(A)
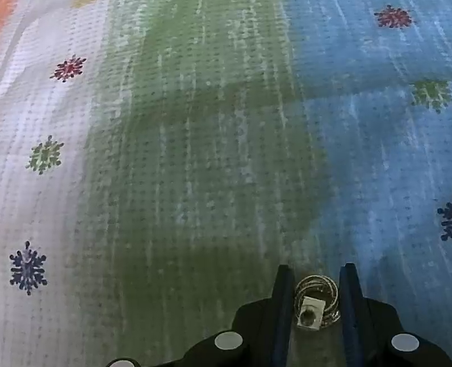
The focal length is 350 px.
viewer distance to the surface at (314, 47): 0.156 metres
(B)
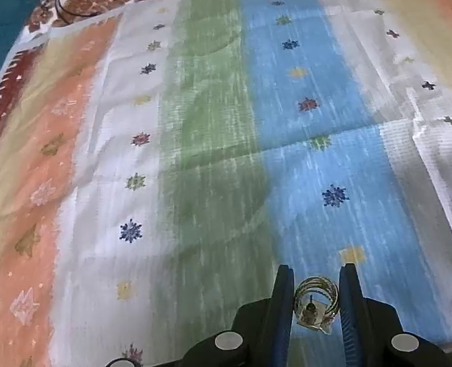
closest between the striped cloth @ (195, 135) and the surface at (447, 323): the surface at (447, 323)
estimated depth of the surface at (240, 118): 0.366 metres
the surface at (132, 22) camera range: 0.544 metres
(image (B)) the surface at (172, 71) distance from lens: 0.435 metres
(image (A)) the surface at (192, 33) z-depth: 0.174 metres
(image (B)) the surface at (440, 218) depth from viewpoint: 0.250 metres
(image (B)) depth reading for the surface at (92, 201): 0.343 metres
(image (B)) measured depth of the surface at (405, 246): 0.248 metres
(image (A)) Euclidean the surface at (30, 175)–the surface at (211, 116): 0.097 metres
